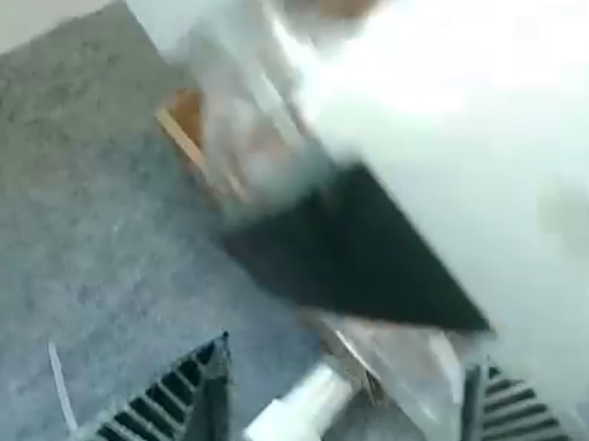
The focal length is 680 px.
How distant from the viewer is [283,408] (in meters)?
0.227

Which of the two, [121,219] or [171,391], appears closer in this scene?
[171,391]

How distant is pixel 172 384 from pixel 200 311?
16.3cm

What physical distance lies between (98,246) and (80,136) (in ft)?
0.261

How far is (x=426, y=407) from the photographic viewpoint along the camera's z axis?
224 millimetres

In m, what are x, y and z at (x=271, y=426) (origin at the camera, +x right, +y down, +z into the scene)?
(-0.008, 0.068, 0.222)

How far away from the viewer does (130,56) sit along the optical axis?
39.5 centimetres

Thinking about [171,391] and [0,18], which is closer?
[171,391]

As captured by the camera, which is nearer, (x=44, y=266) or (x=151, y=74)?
(x=44, y=266)

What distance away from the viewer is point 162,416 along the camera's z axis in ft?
0.346

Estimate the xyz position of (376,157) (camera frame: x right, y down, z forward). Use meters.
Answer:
(0.011, -0.008, 0.092)

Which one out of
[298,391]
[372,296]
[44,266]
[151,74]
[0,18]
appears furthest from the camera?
[0,18]

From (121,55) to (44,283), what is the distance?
0.515 ft

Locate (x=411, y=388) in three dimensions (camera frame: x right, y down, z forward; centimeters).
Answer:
(3.8, 5.5, 22.2)

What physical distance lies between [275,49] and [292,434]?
147mm

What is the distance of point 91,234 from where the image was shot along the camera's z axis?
317mm

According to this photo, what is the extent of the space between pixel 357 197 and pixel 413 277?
0.046 feet

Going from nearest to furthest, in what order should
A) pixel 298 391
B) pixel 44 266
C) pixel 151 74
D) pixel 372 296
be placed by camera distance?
pixel 372 296 < pixel 298 391 < pixel 44 266 < pixel 151 74

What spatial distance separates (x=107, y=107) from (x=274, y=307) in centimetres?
16.6

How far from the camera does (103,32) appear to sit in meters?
0.416

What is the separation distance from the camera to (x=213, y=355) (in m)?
0.127

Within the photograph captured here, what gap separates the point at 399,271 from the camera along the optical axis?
9.9 centimetres

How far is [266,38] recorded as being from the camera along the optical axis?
0.112 meters
